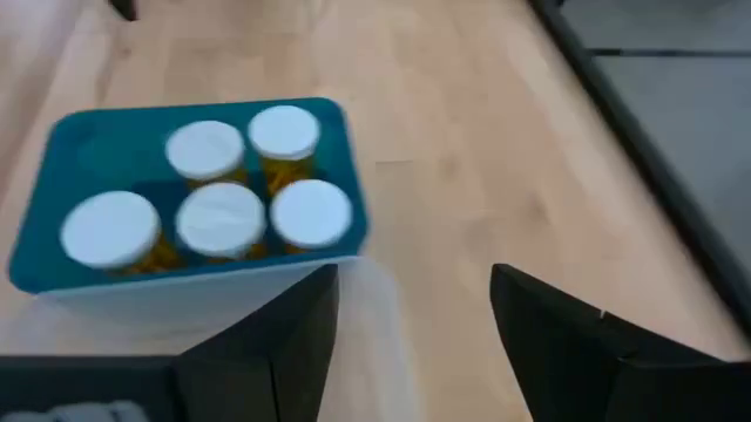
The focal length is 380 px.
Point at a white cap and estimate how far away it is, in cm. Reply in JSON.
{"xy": [311, 205], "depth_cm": 22.3}
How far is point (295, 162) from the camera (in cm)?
25.1
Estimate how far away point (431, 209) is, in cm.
31.5
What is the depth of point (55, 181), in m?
0.223
